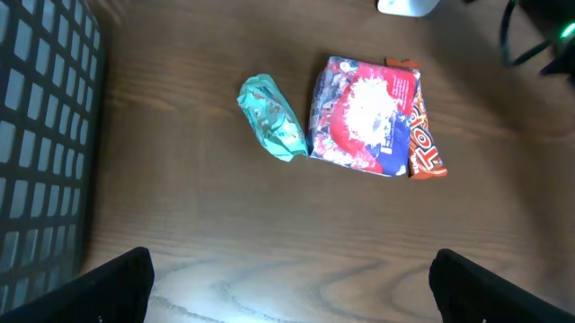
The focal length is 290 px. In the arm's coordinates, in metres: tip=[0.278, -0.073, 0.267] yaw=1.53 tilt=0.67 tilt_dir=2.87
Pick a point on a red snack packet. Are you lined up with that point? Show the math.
Red snack packet: at (426, 162)
Where the gripper would land if lowered vertically: (249, 230)
Gap right in the image ≈ 0.232 m
Gap up in the image ≈ 0.090 m
Image right, in the arm's axes = (cos(yaw), sin(yaw)) = (cos(1.53), sin(1.53)) = (0.041, 0.999)
Image up, in the arm's axes = (-sin(yaw), cos(yaw)) = (-0.999, 0.041)
Move = gap right × image right + gap up × image up = 0.232 × (0.041, 0.999) + 0.090 × (-0.999, 0.041) = (-0.080, 0.235) m
New position = tip + move = (0.278, -0.073) + (-0.080, 0.235) = (0.198, 0.162) m
Distance to move = √((-0.080)² + 0.235²) = 0.248 m
Lined up (within 0.02 m)? 0.248 ≥ 0.02, so no
